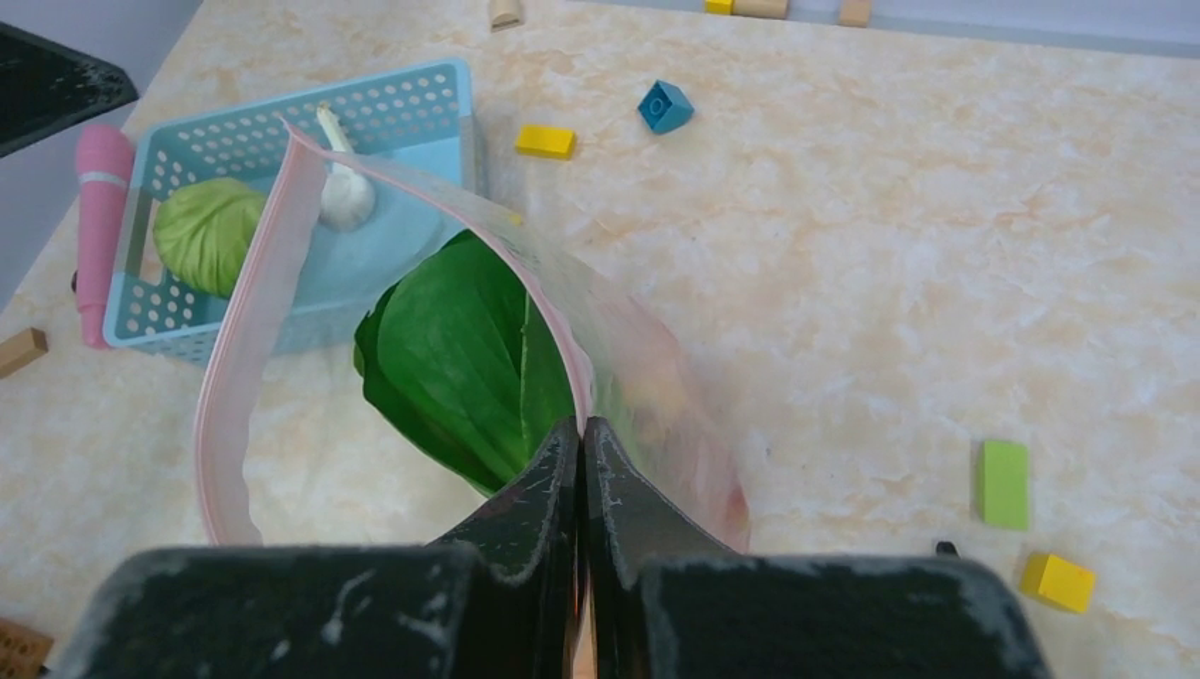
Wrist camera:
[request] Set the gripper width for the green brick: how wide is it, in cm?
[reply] 2.9 cm
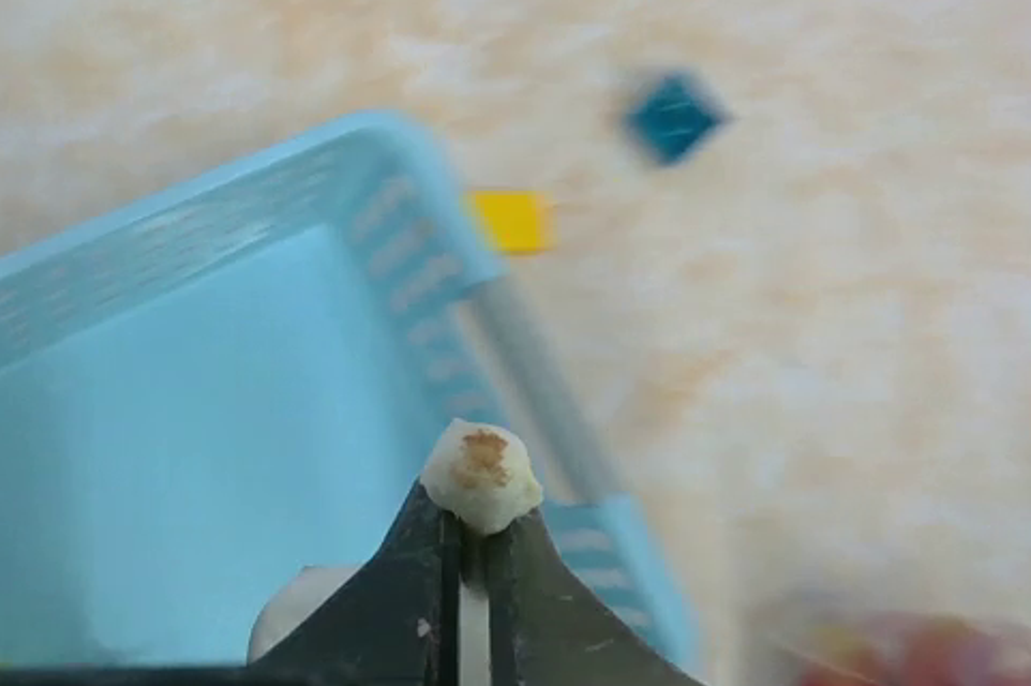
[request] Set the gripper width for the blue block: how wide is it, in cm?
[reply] 3.3 cm
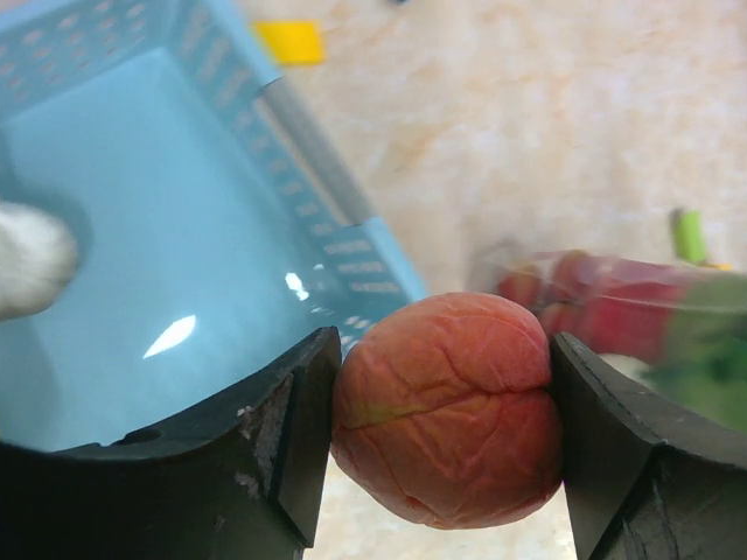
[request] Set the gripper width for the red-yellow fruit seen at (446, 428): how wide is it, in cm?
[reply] 5.5 cm
